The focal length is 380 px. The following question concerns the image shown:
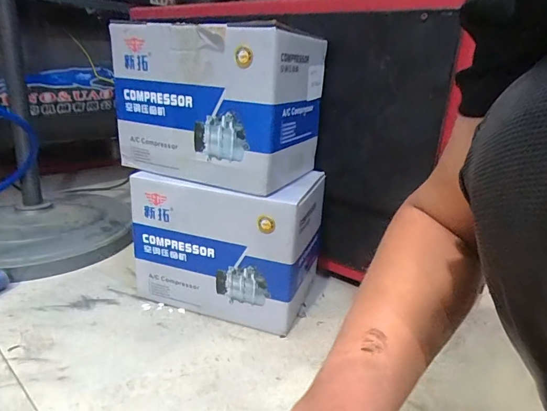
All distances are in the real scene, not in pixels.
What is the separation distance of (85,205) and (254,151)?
0.582m

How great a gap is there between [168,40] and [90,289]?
1.465 ft

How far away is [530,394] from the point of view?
521 millimetres

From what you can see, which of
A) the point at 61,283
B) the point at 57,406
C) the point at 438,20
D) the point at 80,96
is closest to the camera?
the point at 57,406

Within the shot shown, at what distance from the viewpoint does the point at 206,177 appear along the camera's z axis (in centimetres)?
56.2

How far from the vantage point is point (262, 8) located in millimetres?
686

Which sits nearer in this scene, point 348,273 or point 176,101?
point 176,101

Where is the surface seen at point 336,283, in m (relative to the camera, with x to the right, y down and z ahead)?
(0.121, 0.151, 0.747)

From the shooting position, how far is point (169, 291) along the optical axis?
639mm

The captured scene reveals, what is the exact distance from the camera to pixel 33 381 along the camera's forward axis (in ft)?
1.591

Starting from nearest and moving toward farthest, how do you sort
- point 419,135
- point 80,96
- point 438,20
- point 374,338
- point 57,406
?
point 374,338, point 57,406, point 438,20, point 419,135, point 80,96

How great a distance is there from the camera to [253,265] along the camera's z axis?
0.573m

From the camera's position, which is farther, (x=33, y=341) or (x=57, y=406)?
(x=33, y=341)

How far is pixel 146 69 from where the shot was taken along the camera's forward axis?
1.826 ft

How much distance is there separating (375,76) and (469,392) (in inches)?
18.40

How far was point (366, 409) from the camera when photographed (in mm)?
206

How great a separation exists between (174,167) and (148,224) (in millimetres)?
104

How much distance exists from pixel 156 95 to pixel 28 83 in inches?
23.48

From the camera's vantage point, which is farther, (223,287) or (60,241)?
(60,241)

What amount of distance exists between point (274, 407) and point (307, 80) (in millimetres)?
449

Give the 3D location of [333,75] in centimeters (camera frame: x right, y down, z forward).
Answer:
(10.0, -21.6, 64.0)

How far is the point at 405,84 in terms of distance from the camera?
57.0 cm

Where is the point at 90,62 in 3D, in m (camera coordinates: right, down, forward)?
(-0.499, -0.390, 1.049)
